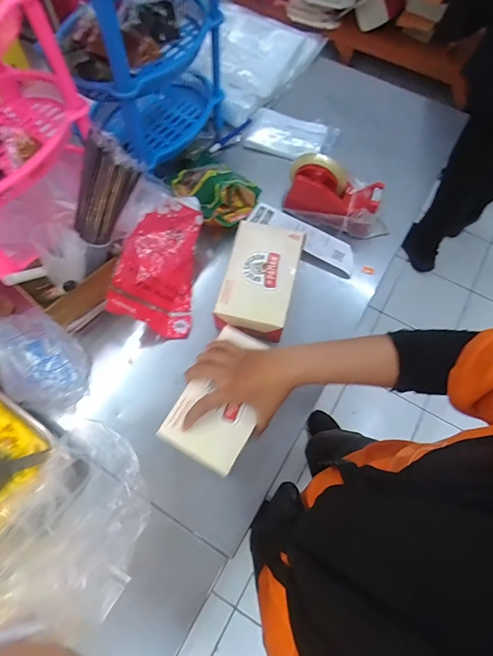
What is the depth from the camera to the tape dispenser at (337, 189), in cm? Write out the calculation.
Edges: (289, 173), (382, 192)
True size parallel to the image plane ≈ 16.4 cm
Size in pixels = √((382 - 289)² + (192 - 173)²) = 95 px
Focal length ≈ 370 px
Depth = focal length · true size / size in pixels = 370 · 16.4 / 95 = 63.9 cm
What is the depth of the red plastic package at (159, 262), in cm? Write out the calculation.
Edges: (180, 201), (166, 340)
True size parallel to the image plane ≈ 22.1 cm
Size in pixels = √((180 - 166)² + (340 - 201)²) = 140 px
Depth = focal length · true size / size in pixels = 370 · 22.1 / 140 = 58.4 cm
